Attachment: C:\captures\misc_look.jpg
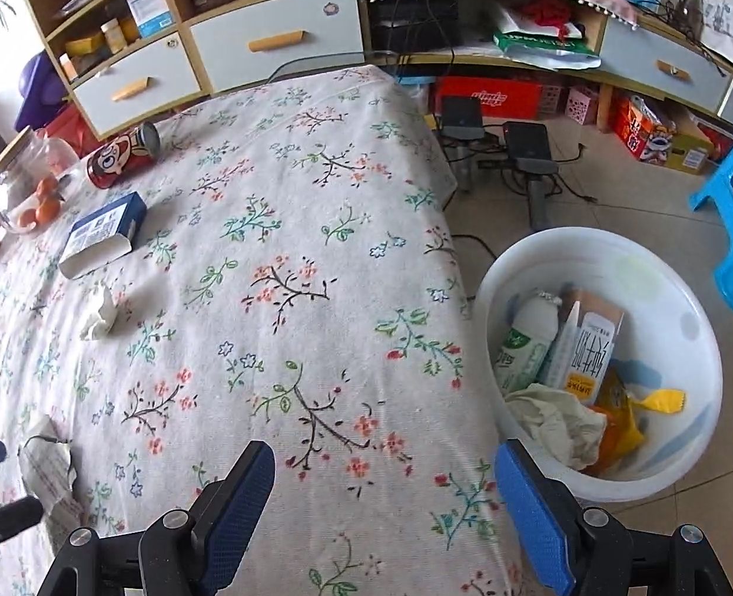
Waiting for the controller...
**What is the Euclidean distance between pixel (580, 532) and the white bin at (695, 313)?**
0.228 meters

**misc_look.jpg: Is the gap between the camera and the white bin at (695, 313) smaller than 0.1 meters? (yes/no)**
no

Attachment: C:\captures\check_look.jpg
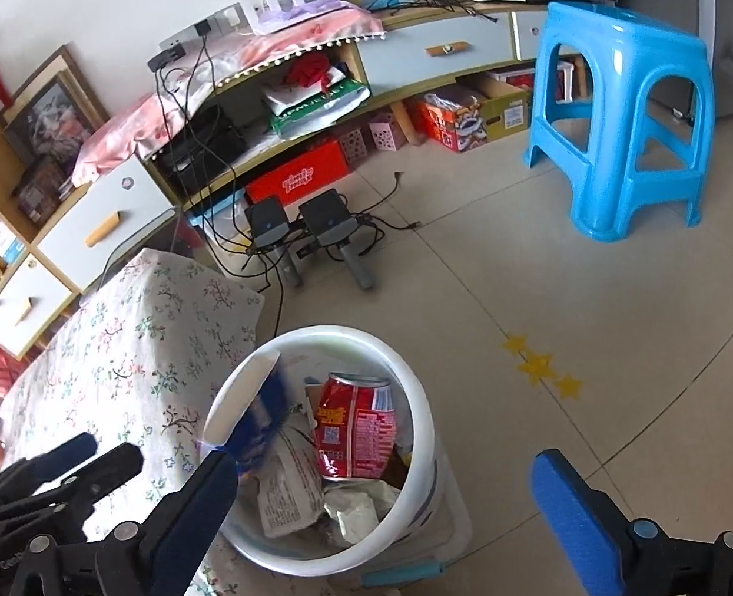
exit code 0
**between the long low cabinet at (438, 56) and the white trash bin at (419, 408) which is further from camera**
the long low cabinet

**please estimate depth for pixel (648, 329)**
0.495 meters

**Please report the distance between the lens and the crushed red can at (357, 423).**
0.269 meters

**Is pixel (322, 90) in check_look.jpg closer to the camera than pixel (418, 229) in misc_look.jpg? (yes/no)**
no

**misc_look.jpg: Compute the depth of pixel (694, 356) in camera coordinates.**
0.180 meters

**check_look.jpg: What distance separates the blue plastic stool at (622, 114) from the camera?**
0.458 meters

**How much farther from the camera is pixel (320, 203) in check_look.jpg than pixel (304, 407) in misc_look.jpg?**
0.547 meters

